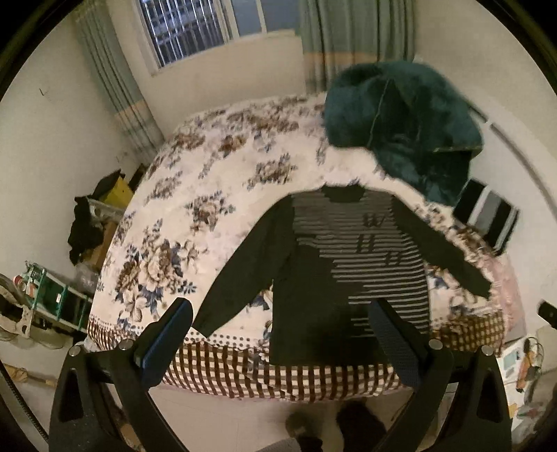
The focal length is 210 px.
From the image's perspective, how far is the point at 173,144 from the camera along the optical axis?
1131 millimetres

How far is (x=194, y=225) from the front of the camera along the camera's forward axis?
0.74 m

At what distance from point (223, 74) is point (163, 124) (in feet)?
2.63

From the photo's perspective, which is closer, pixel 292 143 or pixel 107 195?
pixel 292 143

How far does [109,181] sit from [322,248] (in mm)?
1644

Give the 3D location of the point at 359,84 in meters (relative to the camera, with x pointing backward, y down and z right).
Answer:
(-0.793, -0.756, 0.395)

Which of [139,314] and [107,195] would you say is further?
[107,195]

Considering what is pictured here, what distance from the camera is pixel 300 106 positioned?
1.09 metres

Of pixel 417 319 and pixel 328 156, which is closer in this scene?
pixel 417 319

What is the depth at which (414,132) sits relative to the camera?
69.6cm

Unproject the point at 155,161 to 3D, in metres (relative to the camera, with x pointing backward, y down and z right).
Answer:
(-1.071, -0.461, -0.746)

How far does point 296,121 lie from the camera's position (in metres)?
1.00

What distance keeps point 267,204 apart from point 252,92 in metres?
1.25

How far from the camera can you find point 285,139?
942 millimetres

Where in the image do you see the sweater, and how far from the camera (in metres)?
(334, 278), 0.568 metres

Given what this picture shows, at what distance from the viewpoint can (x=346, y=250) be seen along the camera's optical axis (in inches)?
23.97

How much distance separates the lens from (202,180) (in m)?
0.88

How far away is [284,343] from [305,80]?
1.64 metres
